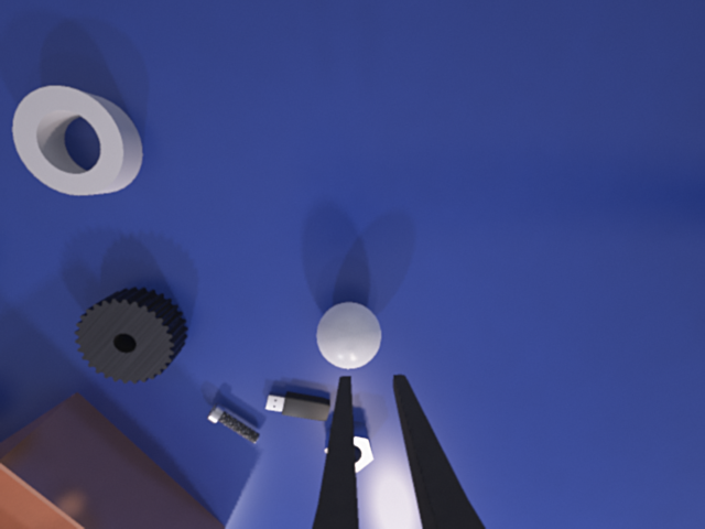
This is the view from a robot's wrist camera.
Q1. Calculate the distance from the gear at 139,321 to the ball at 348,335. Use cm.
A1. Approx. 12.8 cm

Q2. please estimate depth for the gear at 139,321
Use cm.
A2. Approx. 20.4 cm

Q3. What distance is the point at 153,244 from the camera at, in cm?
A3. Approx. 21.3 cm

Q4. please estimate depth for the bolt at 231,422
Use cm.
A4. Approx. 24.4 cm

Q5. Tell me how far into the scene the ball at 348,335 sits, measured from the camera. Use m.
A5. Approx. 0.196 m

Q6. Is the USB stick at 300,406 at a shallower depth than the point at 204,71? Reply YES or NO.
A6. NO

